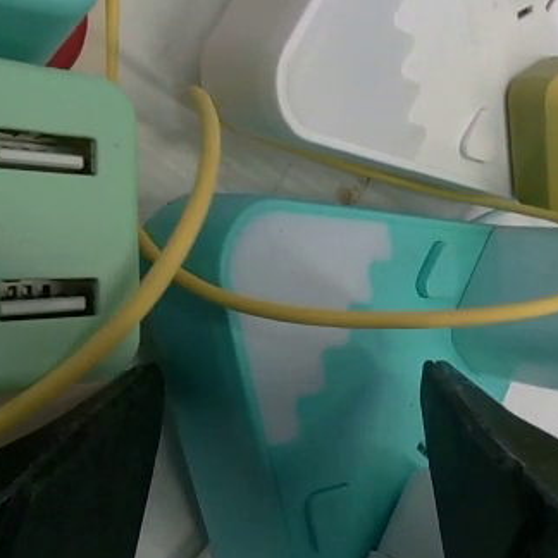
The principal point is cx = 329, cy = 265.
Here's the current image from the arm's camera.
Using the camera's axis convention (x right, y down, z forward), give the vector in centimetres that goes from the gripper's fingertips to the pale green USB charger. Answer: -3.0, -3.0, -7.0
